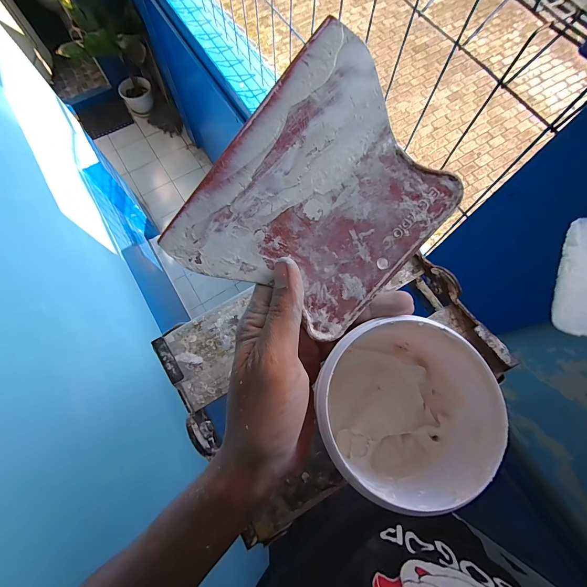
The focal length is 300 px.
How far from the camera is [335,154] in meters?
0.181

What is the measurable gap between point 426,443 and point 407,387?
4.5cm

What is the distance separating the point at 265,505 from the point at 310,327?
0.170 m

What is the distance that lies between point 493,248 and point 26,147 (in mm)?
1543

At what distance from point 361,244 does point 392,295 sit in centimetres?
3.9

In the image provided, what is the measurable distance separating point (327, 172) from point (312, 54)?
0.068 metres

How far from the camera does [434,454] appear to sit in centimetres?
23.1

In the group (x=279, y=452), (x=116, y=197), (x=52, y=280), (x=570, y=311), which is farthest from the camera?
(x=116, y=197)

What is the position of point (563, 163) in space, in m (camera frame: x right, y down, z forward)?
(0.332, -0.160, 0.366)

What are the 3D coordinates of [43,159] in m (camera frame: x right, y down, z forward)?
(-1.132, -0.606, 1.350)

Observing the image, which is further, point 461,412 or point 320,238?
point 461,412

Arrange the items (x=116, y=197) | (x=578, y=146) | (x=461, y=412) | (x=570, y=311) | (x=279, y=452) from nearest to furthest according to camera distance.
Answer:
(x=570, y=311) < (x=279, y=452) < (x=461, y=412) < (x=578, y=146) < (x=116, y=197)

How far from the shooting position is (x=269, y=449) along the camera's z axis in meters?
0.161

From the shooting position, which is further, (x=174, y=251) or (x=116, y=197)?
(x=116, y=197)

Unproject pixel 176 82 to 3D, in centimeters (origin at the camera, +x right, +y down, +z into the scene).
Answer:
(-86.3, -155.1, 218.9)

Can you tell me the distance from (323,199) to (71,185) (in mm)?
1777

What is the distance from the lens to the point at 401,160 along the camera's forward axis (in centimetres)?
18.0

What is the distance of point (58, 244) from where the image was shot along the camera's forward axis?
905 mm

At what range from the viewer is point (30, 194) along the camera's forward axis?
93.0 cm

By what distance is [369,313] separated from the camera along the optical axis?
19.8 cm

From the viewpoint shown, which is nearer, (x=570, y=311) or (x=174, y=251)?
(x=570, y=311)

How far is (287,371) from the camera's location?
163mm

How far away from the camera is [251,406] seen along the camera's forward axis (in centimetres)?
16.3
